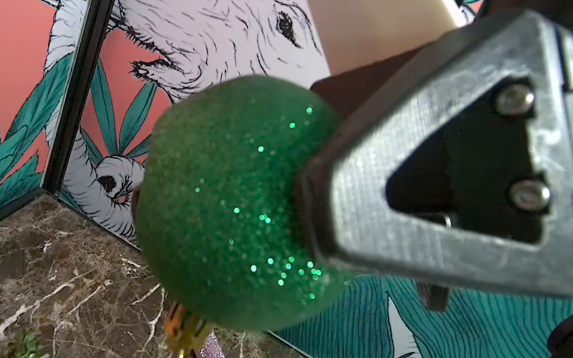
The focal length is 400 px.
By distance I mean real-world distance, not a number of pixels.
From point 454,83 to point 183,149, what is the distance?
0.179 ft

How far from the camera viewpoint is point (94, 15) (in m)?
0.657

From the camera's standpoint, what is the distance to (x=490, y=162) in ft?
0.342

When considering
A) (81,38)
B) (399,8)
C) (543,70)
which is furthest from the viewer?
(81,38)

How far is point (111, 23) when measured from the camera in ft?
2.224

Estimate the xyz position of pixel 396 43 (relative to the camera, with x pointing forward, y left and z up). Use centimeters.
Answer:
(13.8, -3.3, 4.1)

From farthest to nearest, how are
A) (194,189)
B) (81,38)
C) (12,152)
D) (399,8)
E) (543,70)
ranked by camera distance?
(81,38)
(12,152)
(399,8)
(543,70)
(194,189)

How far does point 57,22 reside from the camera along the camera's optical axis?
59.3 centimetres

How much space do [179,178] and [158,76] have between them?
0.685m

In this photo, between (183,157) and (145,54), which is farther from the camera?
(145,54)

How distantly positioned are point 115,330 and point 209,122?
0.612 metres

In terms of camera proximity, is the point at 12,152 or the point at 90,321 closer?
the point at 90,321

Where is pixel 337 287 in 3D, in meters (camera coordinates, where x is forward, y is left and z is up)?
(0.087, -0.009, -0.021)

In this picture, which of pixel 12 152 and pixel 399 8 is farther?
pixel 12 152

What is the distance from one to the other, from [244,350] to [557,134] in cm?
68.4

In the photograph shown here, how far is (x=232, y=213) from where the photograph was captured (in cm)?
7.4

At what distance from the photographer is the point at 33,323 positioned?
0.517 metres

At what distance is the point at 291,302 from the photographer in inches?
3.22

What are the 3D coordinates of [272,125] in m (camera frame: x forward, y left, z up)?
(0.079, 0.003, 0.010)

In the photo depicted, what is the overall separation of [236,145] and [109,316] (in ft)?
2.061

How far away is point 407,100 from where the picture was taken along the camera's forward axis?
3.20 inches

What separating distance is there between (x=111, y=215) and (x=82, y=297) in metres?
0.244

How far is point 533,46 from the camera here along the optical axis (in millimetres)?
98
